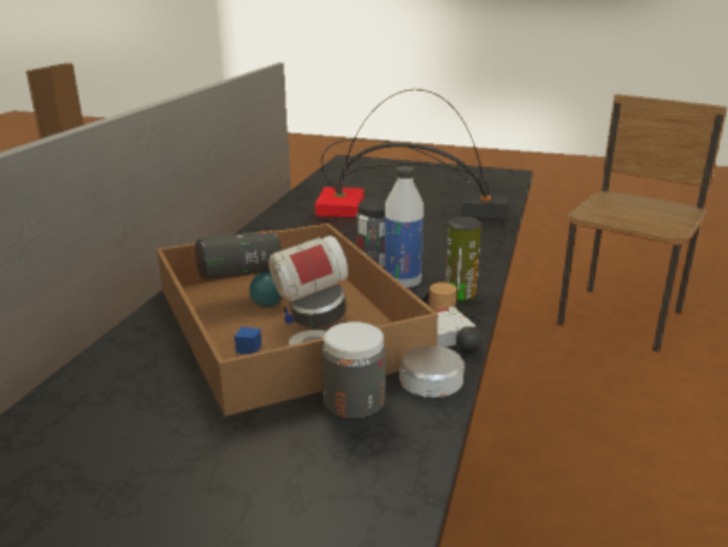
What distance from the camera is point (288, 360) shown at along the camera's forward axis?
891mm

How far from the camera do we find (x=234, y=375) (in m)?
0.87

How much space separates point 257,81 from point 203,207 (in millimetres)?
404

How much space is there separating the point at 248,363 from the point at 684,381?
2002mm

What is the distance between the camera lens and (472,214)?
1553 mm

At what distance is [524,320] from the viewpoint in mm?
2825

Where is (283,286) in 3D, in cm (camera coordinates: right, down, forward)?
(-11.6, 1.9, 103.2)

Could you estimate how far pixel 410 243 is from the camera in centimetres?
119.3

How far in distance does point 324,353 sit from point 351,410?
0.08m

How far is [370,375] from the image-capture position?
0.85 metres

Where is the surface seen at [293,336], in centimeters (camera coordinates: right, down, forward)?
(-10.1, 9.0, 102.1)

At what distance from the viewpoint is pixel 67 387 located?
94.5cm

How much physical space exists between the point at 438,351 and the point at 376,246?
13.65 inches

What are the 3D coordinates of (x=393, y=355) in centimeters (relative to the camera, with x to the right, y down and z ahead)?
(4.0, 11.1, 95.8)

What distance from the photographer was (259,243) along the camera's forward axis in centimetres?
111.9

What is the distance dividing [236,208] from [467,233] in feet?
2.78

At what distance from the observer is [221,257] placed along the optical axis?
1093 mm

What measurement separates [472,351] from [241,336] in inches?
12.82
